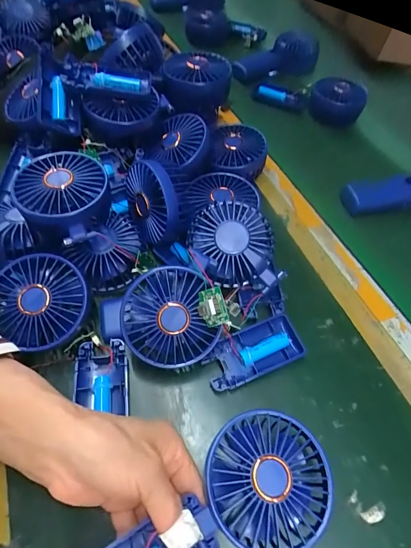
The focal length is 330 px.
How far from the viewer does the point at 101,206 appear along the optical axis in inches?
15.08

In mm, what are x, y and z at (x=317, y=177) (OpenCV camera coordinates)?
(253, -218, 749)

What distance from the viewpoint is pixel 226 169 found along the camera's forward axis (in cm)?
40.9

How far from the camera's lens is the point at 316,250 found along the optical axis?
39.0 cm

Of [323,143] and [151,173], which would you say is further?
[323,143]

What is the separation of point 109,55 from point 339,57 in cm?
49.9

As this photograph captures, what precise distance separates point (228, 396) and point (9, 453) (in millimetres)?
175

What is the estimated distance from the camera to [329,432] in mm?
282

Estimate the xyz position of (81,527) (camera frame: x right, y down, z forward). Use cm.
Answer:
(-9.0, 18.4, 24.0)

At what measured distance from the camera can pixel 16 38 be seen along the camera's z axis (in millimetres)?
560

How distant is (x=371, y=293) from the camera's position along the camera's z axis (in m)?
0.357

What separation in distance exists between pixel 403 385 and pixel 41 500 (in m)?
0.316

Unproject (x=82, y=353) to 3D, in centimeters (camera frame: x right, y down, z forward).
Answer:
(-11.1, 7.2, 30.0)

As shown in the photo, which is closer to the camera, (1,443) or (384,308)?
(1,443)

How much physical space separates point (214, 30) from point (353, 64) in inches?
11.52

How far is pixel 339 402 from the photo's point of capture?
29.4cm

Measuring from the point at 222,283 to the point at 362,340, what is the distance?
149mm

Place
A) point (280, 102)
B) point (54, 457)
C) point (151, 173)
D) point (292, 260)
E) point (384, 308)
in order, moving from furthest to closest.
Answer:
point (280, 102)
point (292, 260)
point (384, 308)
point (151, 173)
point (54, 457)

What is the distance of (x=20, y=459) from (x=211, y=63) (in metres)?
0.461

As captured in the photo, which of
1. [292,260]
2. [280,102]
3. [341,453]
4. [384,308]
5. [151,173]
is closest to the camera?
[341,453]

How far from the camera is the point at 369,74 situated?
2.223 ft

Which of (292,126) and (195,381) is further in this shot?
(292,126)

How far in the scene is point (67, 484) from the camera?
20.3 cm
